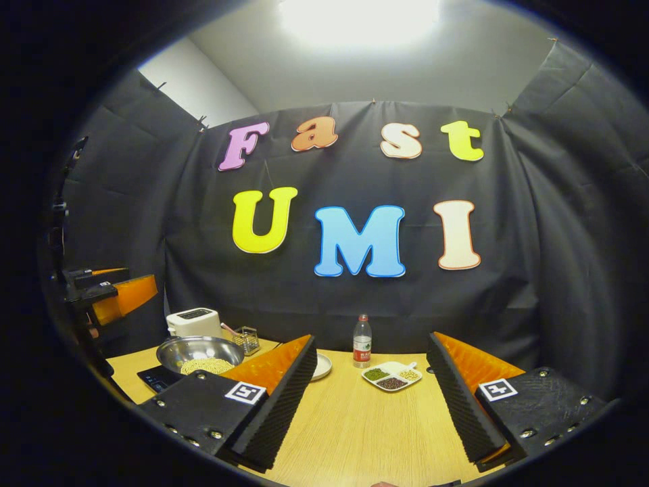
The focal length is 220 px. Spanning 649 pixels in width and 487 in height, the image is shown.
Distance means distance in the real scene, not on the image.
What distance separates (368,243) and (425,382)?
0.57m

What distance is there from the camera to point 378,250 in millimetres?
753

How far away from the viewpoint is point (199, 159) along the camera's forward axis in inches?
41.57

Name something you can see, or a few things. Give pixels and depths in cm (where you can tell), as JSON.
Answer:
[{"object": "water bottle", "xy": [362, 341]}, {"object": "white toaster", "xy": [193, 322], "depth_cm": 60.3}, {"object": "small wire basket", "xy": [245, 339]}, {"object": "wooden table", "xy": [353, 433]}, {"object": "pot", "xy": [199, 352]}, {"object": "cooktop", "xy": [153, 377]}]

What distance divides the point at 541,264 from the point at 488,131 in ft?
2.40

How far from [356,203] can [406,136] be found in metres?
0.42

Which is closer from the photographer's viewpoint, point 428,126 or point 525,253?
point 525,253

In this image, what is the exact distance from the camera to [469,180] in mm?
682

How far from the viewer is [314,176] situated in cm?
87.5

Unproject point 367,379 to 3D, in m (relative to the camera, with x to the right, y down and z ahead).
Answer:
(0.103, 0.449, 0.510)

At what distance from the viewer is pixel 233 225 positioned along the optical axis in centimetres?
93.3

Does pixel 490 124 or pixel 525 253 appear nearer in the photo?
pixel 525 253

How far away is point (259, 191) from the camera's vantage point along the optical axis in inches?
36.67

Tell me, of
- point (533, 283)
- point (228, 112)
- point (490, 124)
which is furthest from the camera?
point (228, 112)

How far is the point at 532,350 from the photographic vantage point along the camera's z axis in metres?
0.42

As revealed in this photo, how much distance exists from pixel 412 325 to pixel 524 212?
2.165 ft

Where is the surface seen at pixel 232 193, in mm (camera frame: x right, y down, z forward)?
(-458, -274, 972)

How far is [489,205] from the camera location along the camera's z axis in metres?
0.64
